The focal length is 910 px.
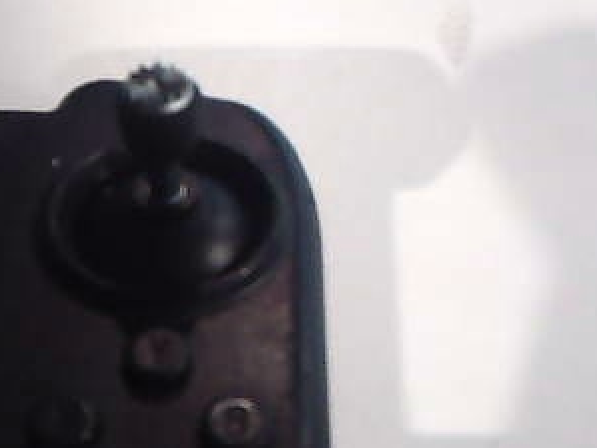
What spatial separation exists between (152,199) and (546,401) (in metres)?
0.079

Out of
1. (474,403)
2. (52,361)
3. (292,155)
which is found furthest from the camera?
(474,403)

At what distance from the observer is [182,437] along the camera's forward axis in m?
0.086

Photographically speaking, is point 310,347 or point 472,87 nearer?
point 310,347

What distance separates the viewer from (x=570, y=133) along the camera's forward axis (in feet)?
0.600

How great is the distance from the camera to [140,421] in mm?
87

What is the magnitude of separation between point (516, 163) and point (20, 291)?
0.355 feet

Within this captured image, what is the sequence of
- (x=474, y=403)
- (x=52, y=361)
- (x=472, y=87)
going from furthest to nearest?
(x=472, y=87) → (x=474, y=403) → (x=52, y=361)

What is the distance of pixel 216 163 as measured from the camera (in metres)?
0.112

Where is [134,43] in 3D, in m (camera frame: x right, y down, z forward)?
(-0.034, -0.037, 0.189)

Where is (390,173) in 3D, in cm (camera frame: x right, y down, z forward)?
(1.7, -0.9, 17.4)

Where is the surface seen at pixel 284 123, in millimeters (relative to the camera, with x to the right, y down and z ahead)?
(-3, -20, 179)

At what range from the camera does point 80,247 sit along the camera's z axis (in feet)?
0.330

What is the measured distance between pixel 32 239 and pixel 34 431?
0.027 meters

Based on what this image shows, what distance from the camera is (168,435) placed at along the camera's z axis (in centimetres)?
8.6

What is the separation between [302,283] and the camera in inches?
3.94

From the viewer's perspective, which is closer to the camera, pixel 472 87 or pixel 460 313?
pixel 460 313

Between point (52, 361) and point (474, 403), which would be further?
point (474, 403)

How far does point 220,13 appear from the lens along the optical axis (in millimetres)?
196

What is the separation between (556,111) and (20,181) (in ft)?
0.375

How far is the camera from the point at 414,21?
0.199m

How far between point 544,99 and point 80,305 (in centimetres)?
12.1

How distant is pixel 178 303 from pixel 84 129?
34mm
